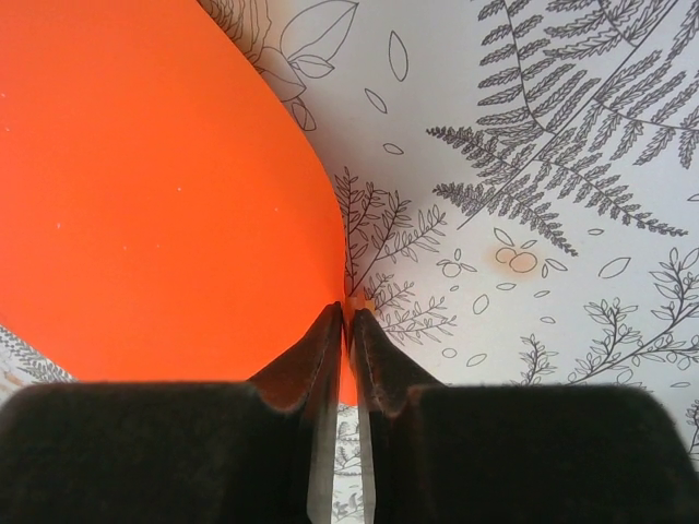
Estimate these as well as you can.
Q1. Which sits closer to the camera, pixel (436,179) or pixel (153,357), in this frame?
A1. Pixel (436,179) is the nearer one.

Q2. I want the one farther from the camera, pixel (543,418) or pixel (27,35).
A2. Pixel (27,35), I'd say.

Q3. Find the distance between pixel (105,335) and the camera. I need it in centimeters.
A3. The camera is 25.0 centimeters from pixel (105,335).

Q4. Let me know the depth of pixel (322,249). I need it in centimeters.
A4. I'd say 15.9 centimeters.

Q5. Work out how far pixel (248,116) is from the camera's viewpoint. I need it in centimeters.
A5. Looks like 13.4 centimeters.

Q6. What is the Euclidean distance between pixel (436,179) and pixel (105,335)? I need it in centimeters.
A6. It comes to 21.8 centimeters.

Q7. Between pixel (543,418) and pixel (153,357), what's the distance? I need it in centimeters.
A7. approx 25.6 centimeters

